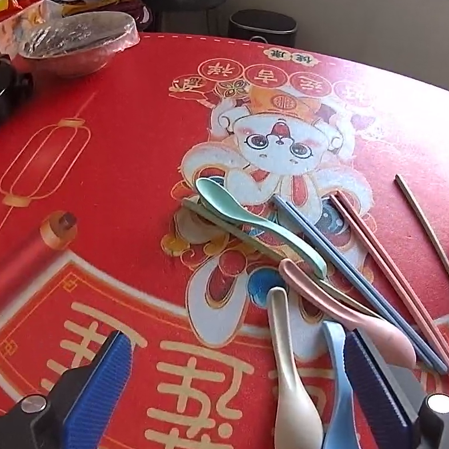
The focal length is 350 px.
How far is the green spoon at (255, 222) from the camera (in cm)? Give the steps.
True span ≈ 14.2 cm
Edges: (195, 183), (326, 270)
Span in pixels = √((326 - 195)² + (270 - 183)²) = 157 px
Depth = focal length × true span / span in pixels = 350 × 14.2 / 157 = 31.7 cm
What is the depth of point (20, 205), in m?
0.324
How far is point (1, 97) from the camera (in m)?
0.389
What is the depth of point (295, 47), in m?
1.208
